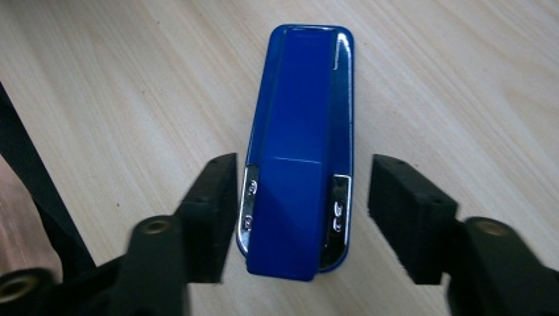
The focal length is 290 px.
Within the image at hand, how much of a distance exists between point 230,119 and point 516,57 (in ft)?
0.54

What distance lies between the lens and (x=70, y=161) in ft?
0.57

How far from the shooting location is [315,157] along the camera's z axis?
10.3 centimetres

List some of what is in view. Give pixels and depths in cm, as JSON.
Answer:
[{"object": "stapler", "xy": [299, 152], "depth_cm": 10.4}]

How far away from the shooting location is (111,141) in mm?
173

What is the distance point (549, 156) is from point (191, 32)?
213 mm

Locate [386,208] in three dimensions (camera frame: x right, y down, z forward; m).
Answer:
(0.033, 0.016, 0.089)

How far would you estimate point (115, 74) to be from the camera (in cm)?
18.1

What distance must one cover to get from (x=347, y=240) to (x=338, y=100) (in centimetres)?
7.0

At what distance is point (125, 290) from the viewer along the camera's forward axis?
0.05 m

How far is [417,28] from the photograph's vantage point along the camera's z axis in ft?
0.55

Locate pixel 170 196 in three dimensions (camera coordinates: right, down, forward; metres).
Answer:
(-0.062, 0.022, 0.163)

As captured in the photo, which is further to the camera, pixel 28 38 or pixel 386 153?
pixel 28 38

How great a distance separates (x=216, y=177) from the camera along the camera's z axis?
3.28 inches

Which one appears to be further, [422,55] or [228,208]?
[422,55]

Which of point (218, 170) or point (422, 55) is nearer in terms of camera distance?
point (218, 170)

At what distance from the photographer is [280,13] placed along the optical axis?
17.8 centimetres

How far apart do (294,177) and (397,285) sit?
0.09 metres
